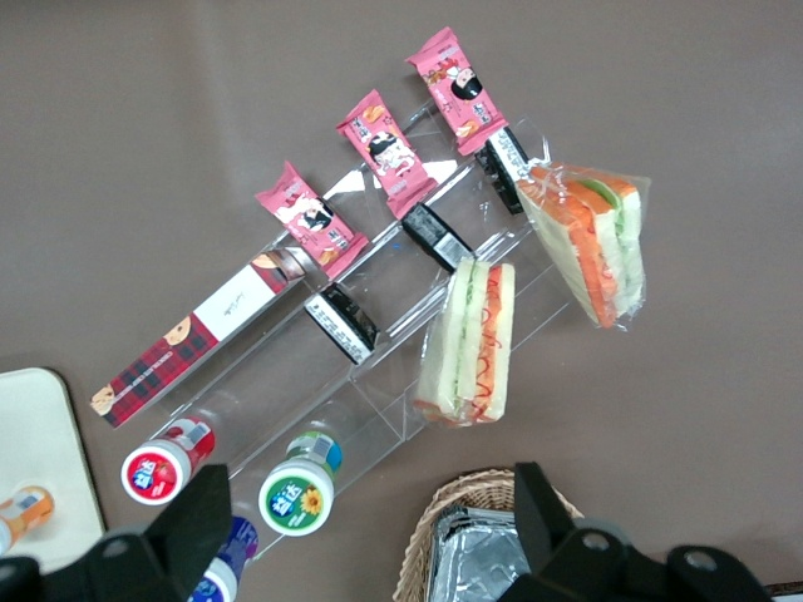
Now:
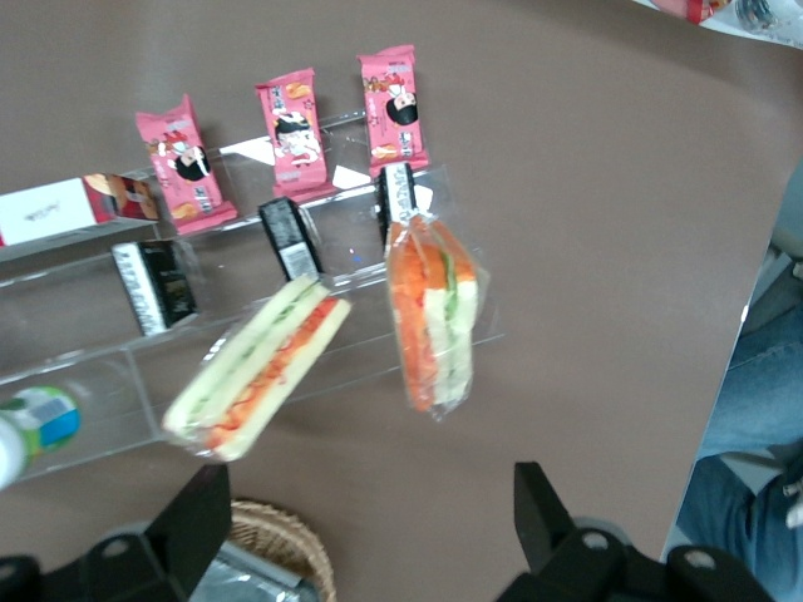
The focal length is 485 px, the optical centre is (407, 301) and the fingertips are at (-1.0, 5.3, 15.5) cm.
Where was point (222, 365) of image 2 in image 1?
[452, 350]
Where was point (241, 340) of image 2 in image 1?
[453, 326]
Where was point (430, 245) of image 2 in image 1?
[569, 181]
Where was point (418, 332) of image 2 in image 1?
[595, 257]
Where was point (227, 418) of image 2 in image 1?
[480, 388]
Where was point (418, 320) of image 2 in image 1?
[594, 246]
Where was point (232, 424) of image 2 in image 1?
[486, 391]
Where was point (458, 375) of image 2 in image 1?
[634, 282]
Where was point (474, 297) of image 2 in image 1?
[638, 205]
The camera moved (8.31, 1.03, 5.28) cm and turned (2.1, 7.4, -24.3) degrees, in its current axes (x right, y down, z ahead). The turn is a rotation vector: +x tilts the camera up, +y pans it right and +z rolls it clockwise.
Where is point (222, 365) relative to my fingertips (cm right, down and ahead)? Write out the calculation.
Same point in image 1: (452, 350)
Lens distortion: small
Corrected for the turn = (452, 350) rotated by (-2.1, -7.4, 24.3) degrees = (363, 369)
Parallax in x = 363 - 222 = 141 px
Pixels from centre = 363 - 407 = -44 px
Depth = (focal length * move right - pixels from centre * move ahead) / parallax = (485 * 8.31 - (-44) * 5.28) / 141 = (4030.35 - (-232.32)) / 141 = 4262.67 / 141 = 30.2 cm
Right of the camera = (x - centre x) * depth / focal length = (222 - 407) * 30.2 / 485 = -11.5 cm
Down from the camera = (y - centre y) * depth / focal length = (365 - 301) * 30.2 / 485 = 4.0 cm
Offset = (right, down, depth) - fingertips = (-11.5, 4.0, 30.2) - (-1.0, 5.3, 15.5) = (-10.5, -1.3, 14.7) cm
Between the fingers? no
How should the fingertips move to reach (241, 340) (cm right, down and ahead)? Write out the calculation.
Same point in image 1: (453, 326)
Lens distortion: small
Corrected for the turn = (453, 326) rotated by (-2.1, -7.4, 24.3) degrees = (374, 347)
Parallax in x = 374 - 241 = 133 px
Pixels from centre = 374 - 407 = -33 px
Depth = (focal length * move right - pixels from centre * move ahead) / parallax = (485 * 8.31 - (-33) * 5.28) / 133 = (4030.35 - (-174.24)) / 133 = 4204.59 / 133 = 31.6 cm
Right of the camera = (x - centre x) * depth / focal length = (241 - 407) * 31.6 / 485 = -10.8 cm
Down from the camera = (y - centre y) * depth / focal length = (340 - 301) * 31.6 / 485 = 2.5 cm
Offset = (right, down, depth) - fingertips = (-10.8, 2.5, 31.6) - (-1.0, 5.3, 15.5) = (-9.8, -2.8, 16.1) cm
Between the fingers? no
